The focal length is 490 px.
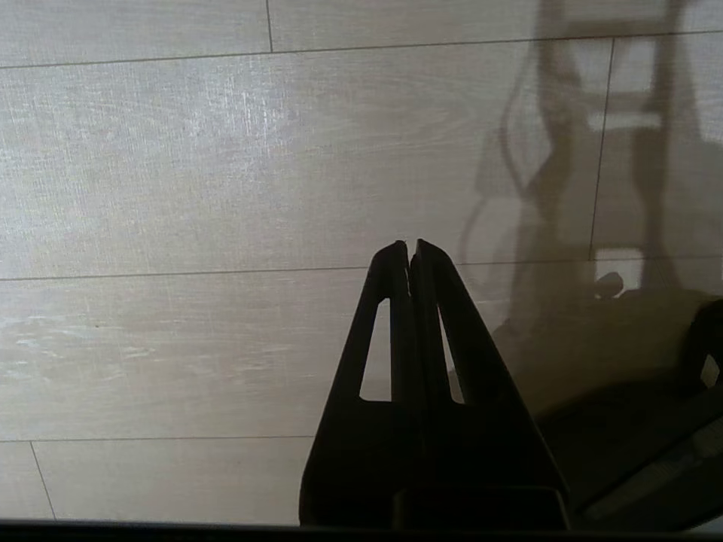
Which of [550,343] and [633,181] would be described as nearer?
[633,181]

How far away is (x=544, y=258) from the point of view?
0.47m

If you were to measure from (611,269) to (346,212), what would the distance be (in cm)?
26.0

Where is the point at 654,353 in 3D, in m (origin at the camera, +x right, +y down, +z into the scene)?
(0.301, 0.084, 0.496)

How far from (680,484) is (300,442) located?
1.227 ft

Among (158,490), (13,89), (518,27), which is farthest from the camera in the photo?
(158,490)

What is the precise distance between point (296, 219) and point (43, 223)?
250 mm

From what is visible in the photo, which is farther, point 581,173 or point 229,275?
point 229,275

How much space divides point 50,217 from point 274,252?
0.726 ft

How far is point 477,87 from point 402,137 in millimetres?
76

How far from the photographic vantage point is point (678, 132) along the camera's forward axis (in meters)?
0.43

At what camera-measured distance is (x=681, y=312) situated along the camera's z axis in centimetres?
48.1

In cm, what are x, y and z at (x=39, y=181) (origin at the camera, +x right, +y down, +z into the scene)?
(-30.5, -8.5, 46.9)

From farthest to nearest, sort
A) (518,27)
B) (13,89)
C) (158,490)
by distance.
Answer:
1. (158,490)
2. (13,89)
3. (518,27)

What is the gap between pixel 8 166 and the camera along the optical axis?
46.6 cm

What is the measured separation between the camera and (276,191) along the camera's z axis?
0.46 meters

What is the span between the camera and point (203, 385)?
0.53 meters

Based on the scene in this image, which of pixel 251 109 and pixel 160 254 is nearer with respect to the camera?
pixel 251 109

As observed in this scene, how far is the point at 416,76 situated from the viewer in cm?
42.4

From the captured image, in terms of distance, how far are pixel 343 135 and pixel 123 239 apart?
0.24 meters

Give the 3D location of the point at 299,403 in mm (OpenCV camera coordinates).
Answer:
(-67, 143, 532)

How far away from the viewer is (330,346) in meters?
0.51

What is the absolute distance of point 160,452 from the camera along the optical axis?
22.23 inches
